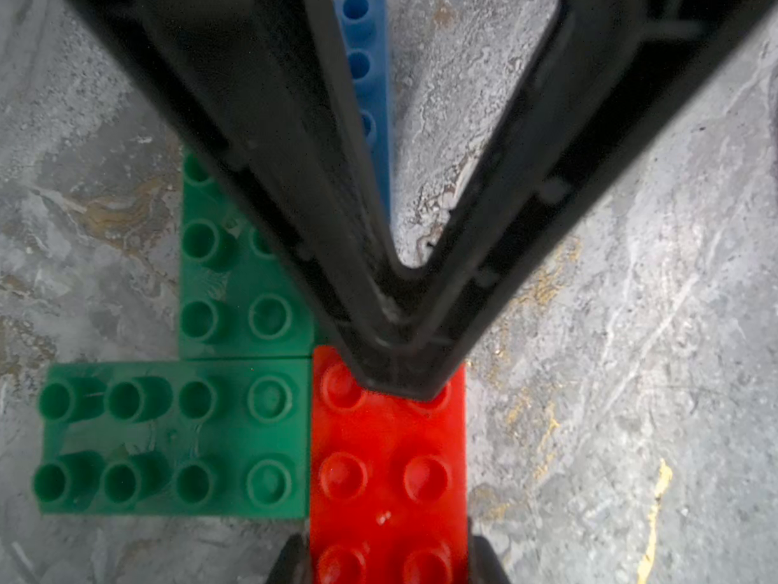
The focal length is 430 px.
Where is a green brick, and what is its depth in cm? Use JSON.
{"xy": [166, 438], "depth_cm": 9.5}
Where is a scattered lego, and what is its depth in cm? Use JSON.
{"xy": [386, 525], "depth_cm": 8.9}
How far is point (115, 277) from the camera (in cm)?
13.8
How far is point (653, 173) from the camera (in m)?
0.126
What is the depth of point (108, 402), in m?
0.094
